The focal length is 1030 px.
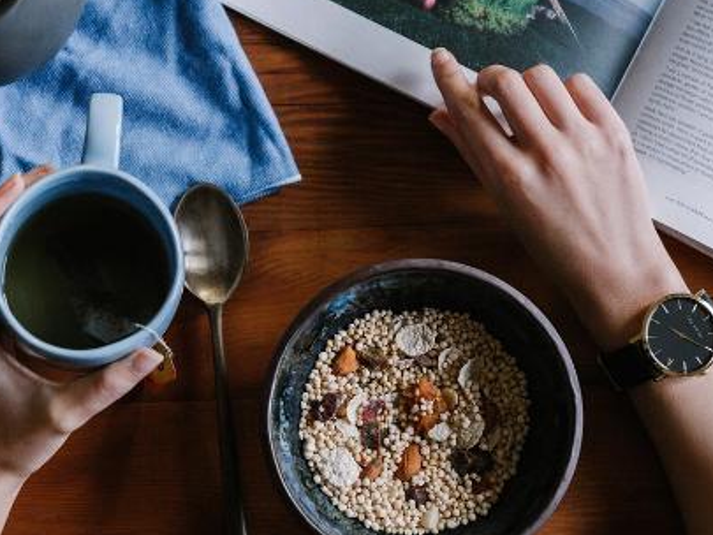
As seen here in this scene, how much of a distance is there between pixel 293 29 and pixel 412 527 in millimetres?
359

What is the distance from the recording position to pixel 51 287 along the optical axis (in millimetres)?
630

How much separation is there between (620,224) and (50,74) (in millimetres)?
406

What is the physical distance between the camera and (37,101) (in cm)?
71

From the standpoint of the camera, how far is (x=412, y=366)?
2.33 feet

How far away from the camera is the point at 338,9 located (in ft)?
2.42

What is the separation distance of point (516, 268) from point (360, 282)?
16 cm

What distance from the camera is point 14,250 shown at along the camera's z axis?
61 centimetres

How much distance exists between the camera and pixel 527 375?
70 centimetres

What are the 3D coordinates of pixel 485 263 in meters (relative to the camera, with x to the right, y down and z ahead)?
(0.09, 0.00, 0.75)

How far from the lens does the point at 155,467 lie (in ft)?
2.35

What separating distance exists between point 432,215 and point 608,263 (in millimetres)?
131

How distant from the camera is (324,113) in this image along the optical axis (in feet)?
2.45

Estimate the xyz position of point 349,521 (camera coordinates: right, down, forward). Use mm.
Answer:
(-5, 168, 685)

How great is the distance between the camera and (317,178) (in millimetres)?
743

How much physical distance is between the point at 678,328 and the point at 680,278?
4 cm

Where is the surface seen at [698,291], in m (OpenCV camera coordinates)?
(0.25, 0.02, 0.74)

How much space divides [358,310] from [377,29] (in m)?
0.21
